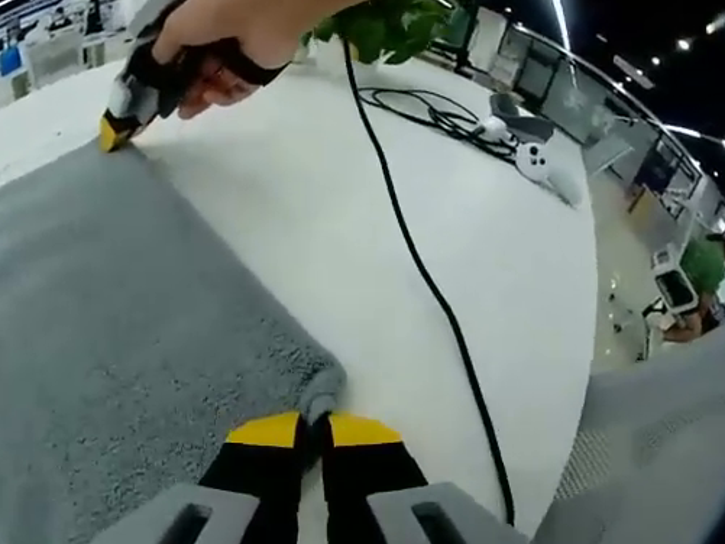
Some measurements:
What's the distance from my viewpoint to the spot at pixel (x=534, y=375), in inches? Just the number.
6.9
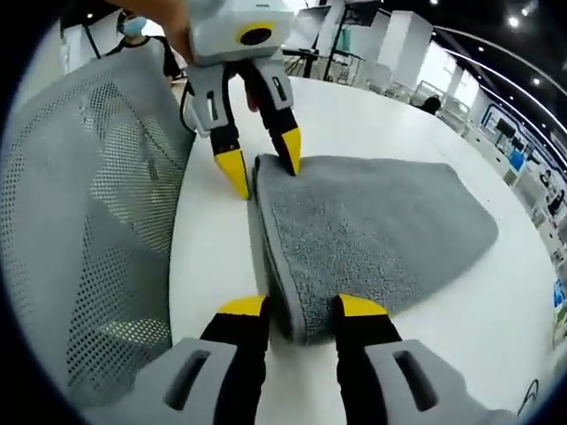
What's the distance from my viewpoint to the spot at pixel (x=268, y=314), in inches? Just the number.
3.9
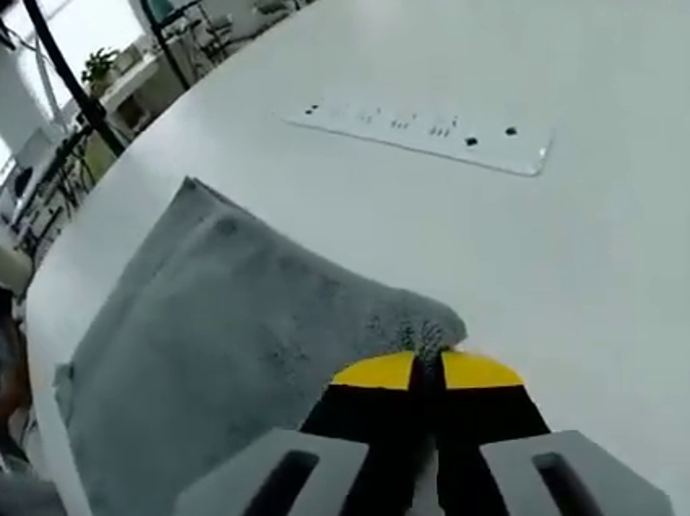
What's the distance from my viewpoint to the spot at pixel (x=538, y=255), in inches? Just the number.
7.0
